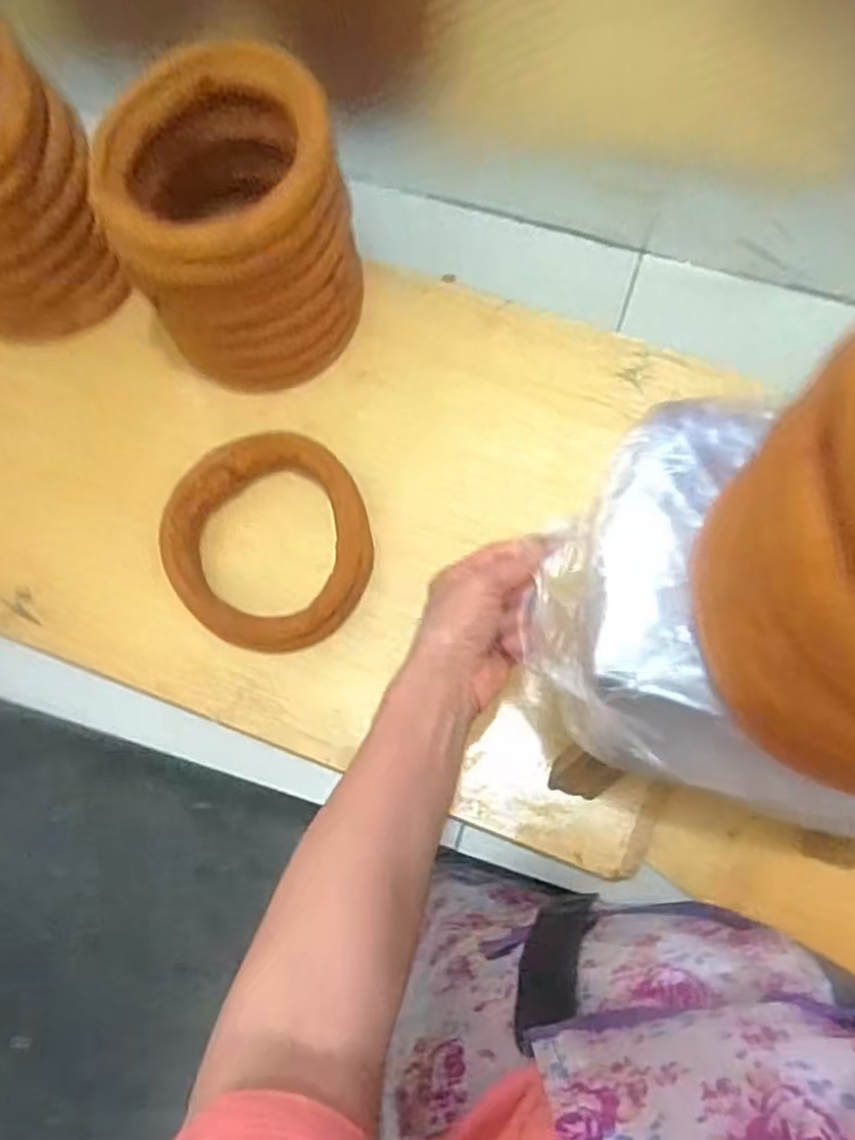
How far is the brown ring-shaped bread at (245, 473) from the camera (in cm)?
59.7
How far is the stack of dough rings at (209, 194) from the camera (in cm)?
56.8
